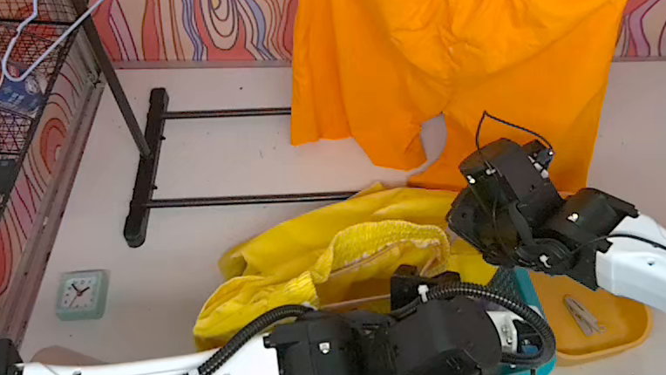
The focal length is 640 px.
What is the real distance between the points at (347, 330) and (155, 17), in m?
0.859
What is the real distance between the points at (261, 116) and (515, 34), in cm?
51.8
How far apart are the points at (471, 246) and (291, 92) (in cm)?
41.3
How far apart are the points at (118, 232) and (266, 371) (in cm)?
61.2
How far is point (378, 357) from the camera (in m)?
0.499
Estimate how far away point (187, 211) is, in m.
1.036
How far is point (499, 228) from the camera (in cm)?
62.9
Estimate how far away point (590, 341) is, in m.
0.883
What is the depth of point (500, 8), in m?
0.754
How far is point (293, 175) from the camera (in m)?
1.077
